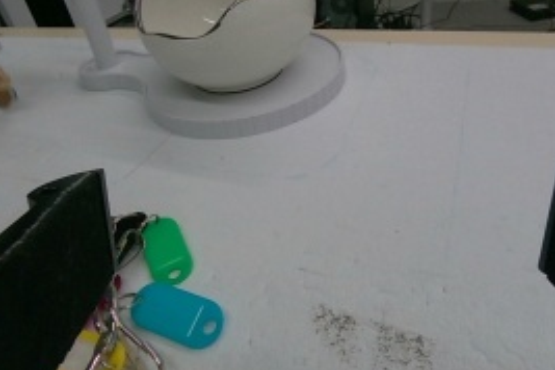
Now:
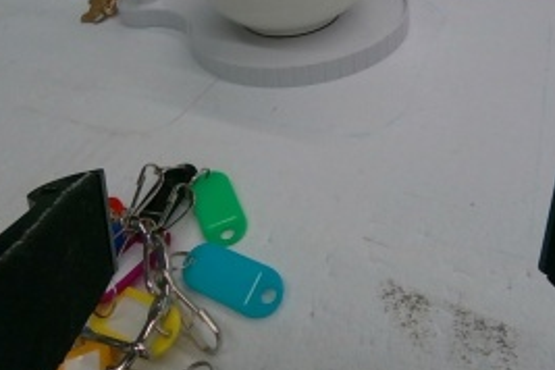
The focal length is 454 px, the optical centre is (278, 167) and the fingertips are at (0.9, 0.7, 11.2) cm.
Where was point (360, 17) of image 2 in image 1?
[300, 72]
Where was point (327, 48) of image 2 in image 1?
[270, 101]
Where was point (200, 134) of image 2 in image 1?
[153, 184]
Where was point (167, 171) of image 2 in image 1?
[119, 219]
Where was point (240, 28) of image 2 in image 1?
[191, 87]
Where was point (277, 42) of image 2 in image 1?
[225, 98]
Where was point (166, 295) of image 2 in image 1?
[111, 331]
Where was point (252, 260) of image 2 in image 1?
[196, 296]
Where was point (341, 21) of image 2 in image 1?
[283, 76]
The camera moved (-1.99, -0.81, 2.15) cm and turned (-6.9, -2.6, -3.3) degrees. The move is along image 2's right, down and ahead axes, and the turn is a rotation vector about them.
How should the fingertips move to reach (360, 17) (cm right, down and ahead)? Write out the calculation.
In image 1: (300, 72)
Lens distortion: small
Without the rotation = (300, 72) rotated by (6.9, 2.6, 3.3) degrees = (329, 15)
Parallax in x = 329 − 360 = -31 px
Pixels from centre = 329 − 278 = 51 px
Depth = (focal length × move right − pixels from centre × move ahead) ÷ parallax = (454 × (-1.99) − 51 × 2.15) ÷ (-31) = (-903.46 − 109.65) ÷ (-31) = -1013.11 ÷ (-31) = 32.7 cm
Right of the camera = (x − centre x) × depth ÷ focal length = (360 − 278) × 32.7 ÷ 454 = 5.9 cm
Down from the camera = (y − centre y) × depth ÷ focal length = (17 − 167) × 32.7 ÷ 454 = -10.8 cm
Offset = (right, down, depth) − fingertips = (5.9, -10.8, 32.7) − (0.9, 0.7, 11.2) = (5.0, -11.5, 21.5) cm
If I closed now, would that point be between the fingertips? no
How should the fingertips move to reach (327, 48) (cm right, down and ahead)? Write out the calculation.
In image 1: (270, 101)
Lens distortion: small
Without the rotation = (270, 101) rotated by (6.9, 2.6, 3.3) degrees = (296, 44)
Parallax in x = 296 − 327 = -31 px
Pixels from centre = 296 − 278 = 18 px
Depth = (focal length × move right − pixels from centre × move ahead) ÷ parallax = (454 × (-1.99) − 18 × 2.15) ÷ (-31) = (-903.46 − 38.7) ÷ (-31) = -942.16 ÷ (-31) = 30.4 cm
Right of the camera = (x − centre x) × depth ÷ focal length = (327 − 278) × 30.4 ÷ 454 = 3.3 cm
Down from the camera = (y − centre y) × depth ÷ focal length = (48 − 167) × 30.4 ÷ 454 = -8.0 cm
Offset = (right, down, depth) − fingertips = (3.3, -8.0, 30.4) − (0.9, 0.7, 11.2) = (2.4, -8.7, 19.2) cm
If I closed now, would that point be between the fingertips? no
